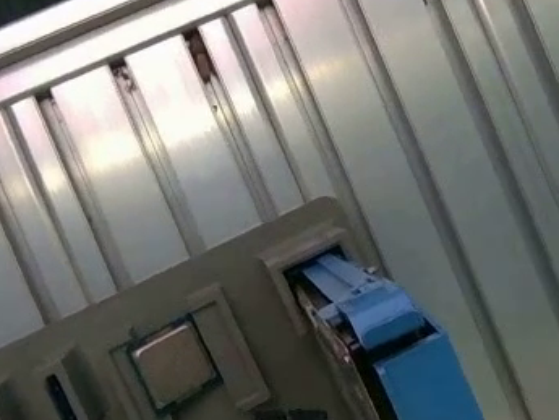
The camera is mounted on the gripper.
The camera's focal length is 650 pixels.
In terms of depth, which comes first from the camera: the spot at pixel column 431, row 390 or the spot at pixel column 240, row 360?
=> spot at pixel column 431, row 390
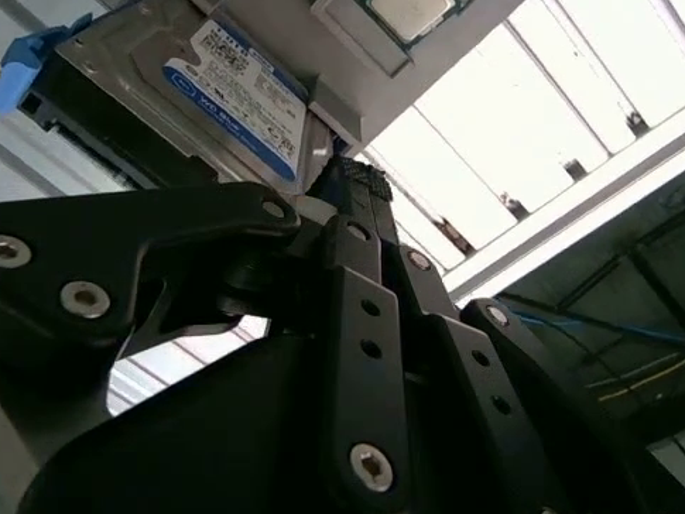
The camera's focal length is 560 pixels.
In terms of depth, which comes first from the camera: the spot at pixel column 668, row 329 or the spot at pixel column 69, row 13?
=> spot at pixel column 69, row 13
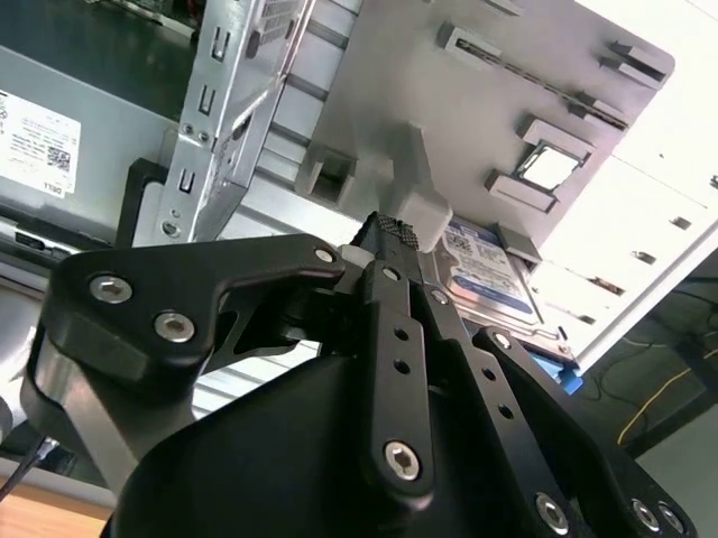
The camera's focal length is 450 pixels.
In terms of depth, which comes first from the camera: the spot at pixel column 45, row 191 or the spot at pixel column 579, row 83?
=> spot at pixel column 45, row 191
